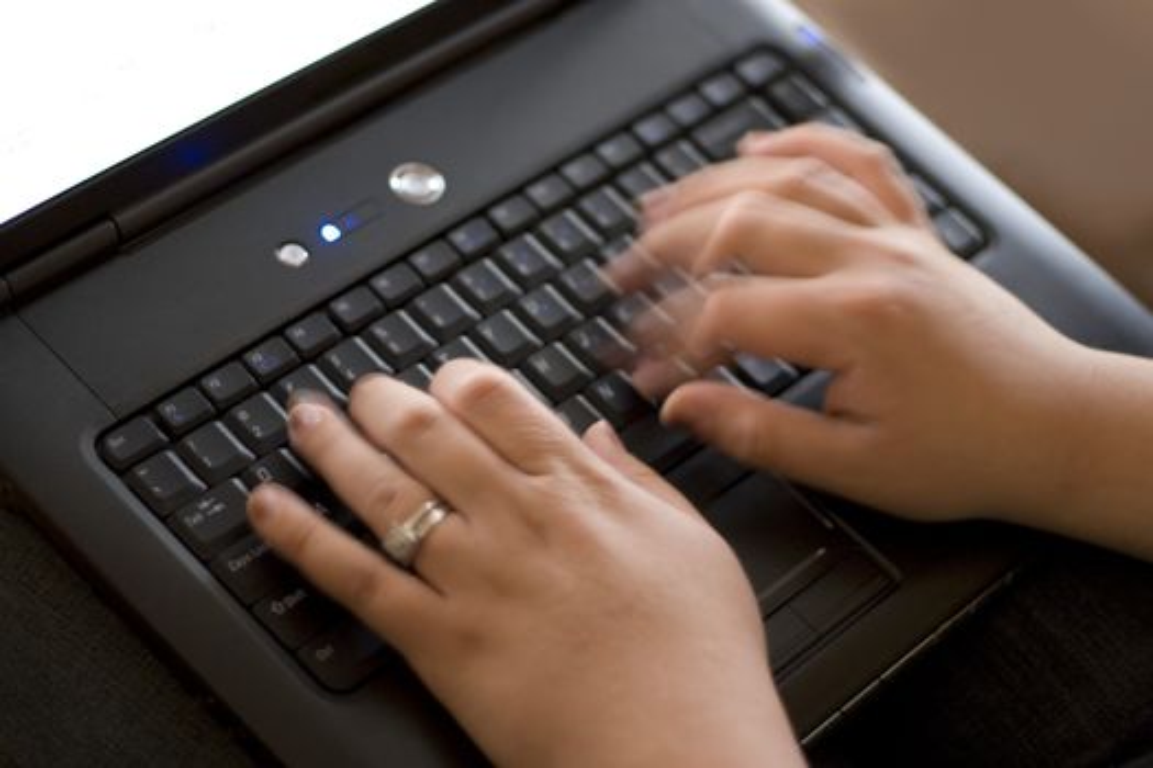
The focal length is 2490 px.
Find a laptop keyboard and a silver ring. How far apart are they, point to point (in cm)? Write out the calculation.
Laptop keyboard: pixel (468, 314), depth ≈ 77.2 cm
Silver ring: pixel (413, 532), depth ≈ 71.4 cm
Gap across the image ≈ 6.5 cm
Depth gap = 77.2 − 71.4 = 5.8 cm
Distance = √(gap across the image² + depth gap²) = √(6.5² + 5.8²) = 8.7 cm
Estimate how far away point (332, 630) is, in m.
0.714
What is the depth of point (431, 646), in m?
0.702
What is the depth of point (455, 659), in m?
0.701
